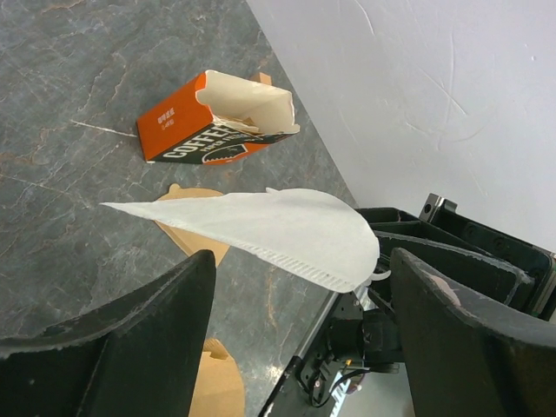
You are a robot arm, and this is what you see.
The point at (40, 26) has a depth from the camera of 0.40 meters.
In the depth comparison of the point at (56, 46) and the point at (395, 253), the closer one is the point at (395, 253).
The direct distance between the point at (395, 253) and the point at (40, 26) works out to 0.44 meters.
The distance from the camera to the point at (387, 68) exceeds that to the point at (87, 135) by 0.23 meters.
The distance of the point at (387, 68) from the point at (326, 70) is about 0.12 meters.
